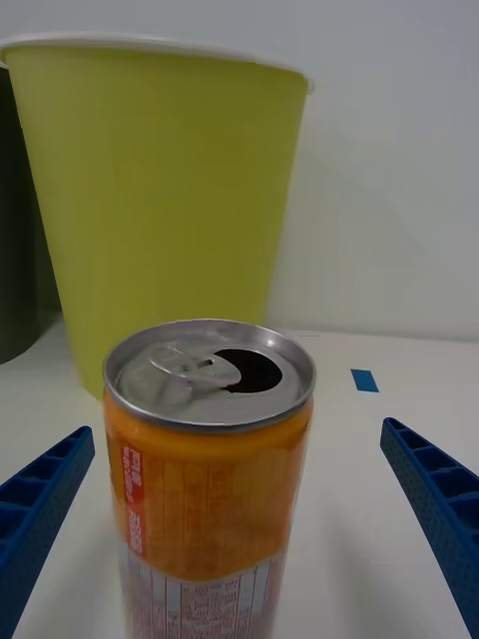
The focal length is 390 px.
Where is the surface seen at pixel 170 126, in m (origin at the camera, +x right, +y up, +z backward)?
(-0.034, 0.102, -0.202)

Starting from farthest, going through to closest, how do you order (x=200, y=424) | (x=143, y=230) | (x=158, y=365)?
(x=143, y=230) → (x=158, y=365) → (x=200, y=424)

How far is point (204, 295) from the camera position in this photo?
259 mm

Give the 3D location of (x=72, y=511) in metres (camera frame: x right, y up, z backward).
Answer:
(-0.087, -0.101, -0.208)

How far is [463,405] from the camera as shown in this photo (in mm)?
328

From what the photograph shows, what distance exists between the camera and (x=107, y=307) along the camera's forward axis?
0.257 m

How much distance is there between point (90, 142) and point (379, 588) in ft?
0.867

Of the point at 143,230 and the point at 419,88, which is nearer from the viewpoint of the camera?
the point at 143,230

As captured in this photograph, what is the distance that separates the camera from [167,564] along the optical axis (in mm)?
90

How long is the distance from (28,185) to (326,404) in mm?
303

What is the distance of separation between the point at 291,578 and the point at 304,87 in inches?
10.84

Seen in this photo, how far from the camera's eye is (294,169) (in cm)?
38.9

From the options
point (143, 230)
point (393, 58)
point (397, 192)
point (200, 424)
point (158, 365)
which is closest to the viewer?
point (200, 424)

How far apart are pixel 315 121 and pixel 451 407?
28.5 cm

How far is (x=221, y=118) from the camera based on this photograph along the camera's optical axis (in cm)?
20.7

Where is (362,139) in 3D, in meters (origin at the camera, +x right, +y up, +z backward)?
(0.122, 0.176, -0.373)

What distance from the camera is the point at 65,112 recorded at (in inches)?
7.97

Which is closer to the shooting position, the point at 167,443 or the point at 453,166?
the point at 167,443

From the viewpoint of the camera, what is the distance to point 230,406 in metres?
0.083

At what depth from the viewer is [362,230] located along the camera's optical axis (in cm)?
41.0

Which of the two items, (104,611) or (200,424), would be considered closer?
(200,424)

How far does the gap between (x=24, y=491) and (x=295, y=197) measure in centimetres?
36.0
